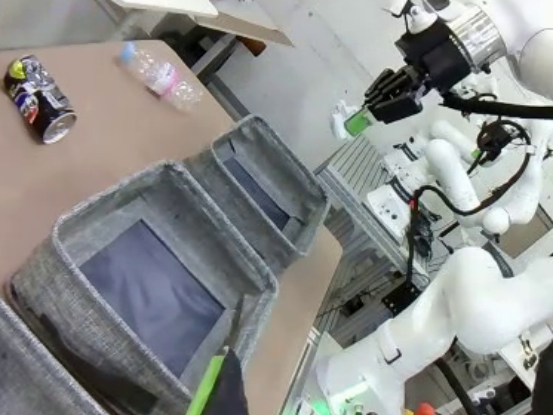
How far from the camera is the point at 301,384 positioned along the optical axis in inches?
38.11

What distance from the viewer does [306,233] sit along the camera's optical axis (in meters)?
0.89

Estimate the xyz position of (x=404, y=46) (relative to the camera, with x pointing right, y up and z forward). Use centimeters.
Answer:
(15.8, 20.7, 65.2)

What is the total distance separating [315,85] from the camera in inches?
145.51

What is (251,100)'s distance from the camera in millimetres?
3867

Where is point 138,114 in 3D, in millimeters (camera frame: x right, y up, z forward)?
(-225, 148, 844)

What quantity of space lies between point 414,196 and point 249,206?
1.36 metres

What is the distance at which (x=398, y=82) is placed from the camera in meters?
0.66

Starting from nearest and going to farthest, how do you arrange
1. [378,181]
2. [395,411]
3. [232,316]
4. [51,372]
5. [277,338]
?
[51,372] → [232,316] → [277,338] → [395,411] → [378,181]

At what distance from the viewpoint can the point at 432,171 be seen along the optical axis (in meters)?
1.97

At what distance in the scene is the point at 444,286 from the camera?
2.985ft

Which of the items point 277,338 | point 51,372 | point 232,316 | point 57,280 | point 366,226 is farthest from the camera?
point 366,226

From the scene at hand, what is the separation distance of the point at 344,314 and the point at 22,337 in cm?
220.8

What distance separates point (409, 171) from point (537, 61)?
153.8cm

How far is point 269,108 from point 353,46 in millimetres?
757

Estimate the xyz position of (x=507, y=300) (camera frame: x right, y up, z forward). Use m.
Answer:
(0.363, -0.147, 0.787)

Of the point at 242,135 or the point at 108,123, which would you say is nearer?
the point at 108,123

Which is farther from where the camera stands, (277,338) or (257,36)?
(257,36)

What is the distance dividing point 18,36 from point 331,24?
256.3 cm

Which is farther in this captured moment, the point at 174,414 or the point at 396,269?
the point at 396,269

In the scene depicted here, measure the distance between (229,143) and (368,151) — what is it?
5.901 feet

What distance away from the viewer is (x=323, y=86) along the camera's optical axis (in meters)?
3.67

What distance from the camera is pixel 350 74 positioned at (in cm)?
359.0
